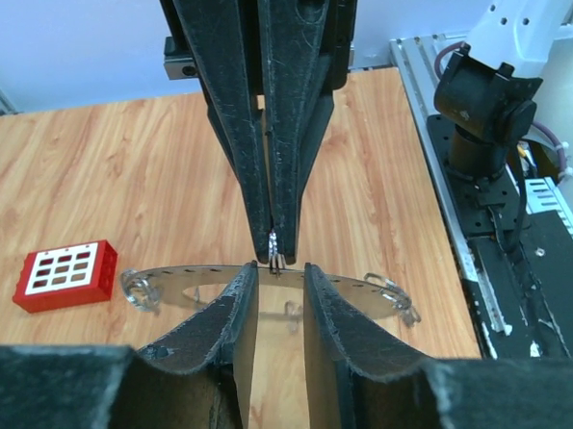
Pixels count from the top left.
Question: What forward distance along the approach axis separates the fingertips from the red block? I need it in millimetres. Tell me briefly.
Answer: Approximately 162 millimetres.

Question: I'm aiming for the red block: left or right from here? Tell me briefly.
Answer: The answer is left.

